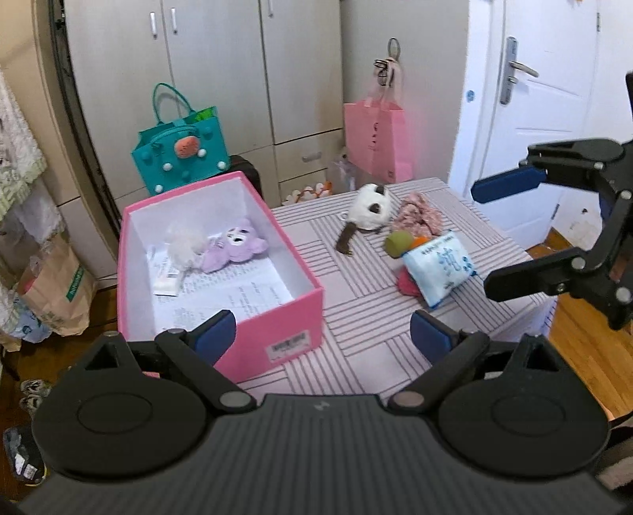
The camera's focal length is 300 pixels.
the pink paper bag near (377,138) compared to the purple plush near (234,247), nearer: The purple plush.
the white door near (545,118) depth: 817 mm.
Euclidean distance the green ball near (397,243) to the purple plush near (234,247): 250 mm.
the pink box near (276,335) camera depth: 283 mm.
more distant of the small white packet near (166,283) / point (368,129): Point (368,129).
